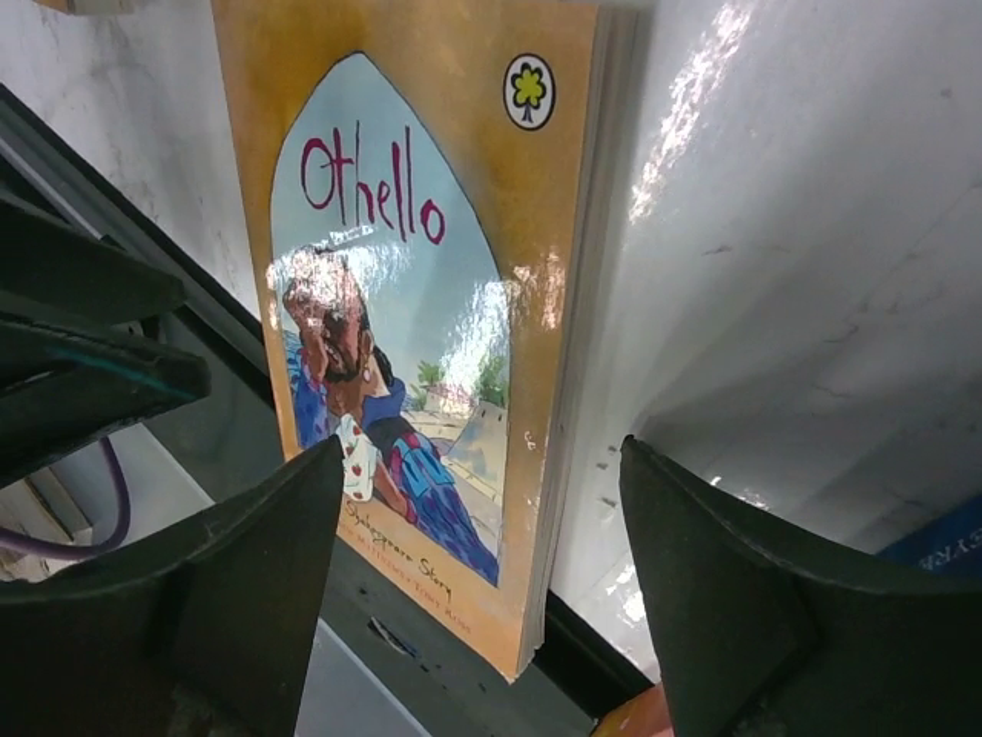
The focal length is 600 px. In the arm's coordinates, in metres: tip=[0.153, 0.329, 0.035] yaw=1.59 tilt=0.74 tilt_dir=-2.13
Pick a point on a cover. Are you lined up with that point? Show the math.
Cover: pixel (407, 134)
Where the gripper would land, going straight down: (511, 429)
Error right in the picture: about -0.033 m
Error up in the picture: about 0.071 m
Picture right, in the arm's axes = (cos(yaw), sin(yaw)) = (cos(1.59), sin(1.59)) = (-0.019, 1.000)
Picture up, in the arm's axes = (-sin(yaw), cos(yaw)) = (-1.000, -0.019)
Move = error right * picture right + error up * picture up = -0.033 * (-0.019, 1.000) + 0.071 * (-1.000, -0.019) = (-0.070, -0.034) m
Goal = tip + move = (0.153, 0.329) + (-0.070, -0.034) = (0.083, 0.295) m
Distance to move = sqrt((-0.070)^2 + (-0.034)^2) = 0.078 m
Lined up (within 0.02 m)? 0.078 >= 0.02, so no
